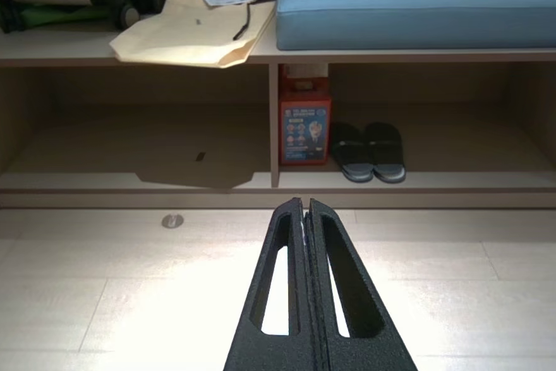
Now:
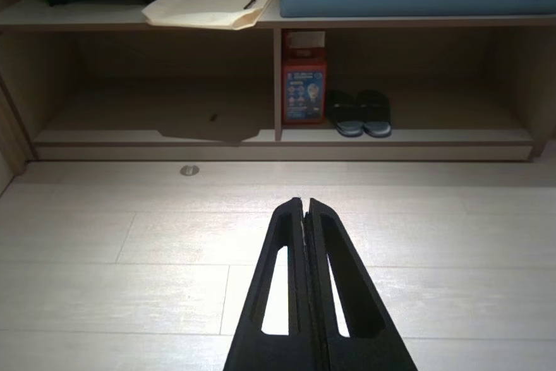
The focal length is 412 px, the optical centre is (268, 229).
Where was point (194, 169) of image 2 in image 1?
[178, 219]
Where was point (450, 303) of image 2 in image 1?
out of view
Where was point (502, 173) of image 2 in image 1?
[534, 224]
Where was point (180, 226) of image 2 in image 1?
[159, 298]
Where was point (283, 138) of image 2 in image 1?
[280, 184]
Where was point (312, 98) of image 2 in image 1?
[314, 137]
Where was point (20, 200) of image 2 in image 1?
out of view
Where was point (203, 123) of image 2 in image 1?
[188, 164]
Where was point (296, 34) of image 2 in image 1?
[295, 62]
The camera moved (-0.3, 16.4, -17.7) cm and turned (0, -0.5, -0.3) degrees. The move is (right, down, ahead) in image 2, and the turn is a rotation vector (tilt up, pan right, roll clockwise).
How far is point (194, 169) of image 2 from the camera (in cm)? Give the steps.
Same point in image 1: (178, 219)
Lens distortion: small
Corrected for the turn = (178, 219) rotated by (0, 0.5, 0.3) degrees = (182, 219)
Disparity in y = 219 - 169 = 50 px
Pixels from centre = 219 - 229 = -10 px
Depth = (focal length * move down - pixels from centre * move ahead) / disparity = (412 * 16.4 - (-10) * (-17.7)) / 50 = (6756.8 - 177) / 50 = 6579.8 / 50 = 131.6 cm
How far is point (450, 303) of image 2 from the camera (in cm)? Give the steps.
Same point in image 1: out of view, so can't triangulate
Depth by eye ≈ 91.2 cm
